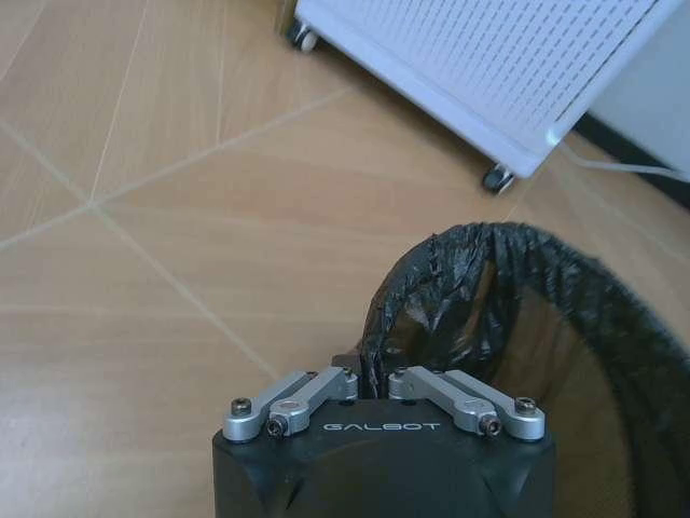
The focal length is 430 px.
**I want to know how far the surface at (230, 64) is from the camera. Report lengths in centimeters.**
77.3

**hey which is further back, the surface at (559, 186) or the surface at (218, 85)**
surface at (559, 186)

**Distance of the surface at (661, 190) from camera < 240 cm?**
Yep.

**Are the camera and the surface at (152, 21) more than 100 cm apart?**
Nope.

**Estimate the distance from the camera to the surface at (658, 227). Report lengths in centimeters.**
95.5

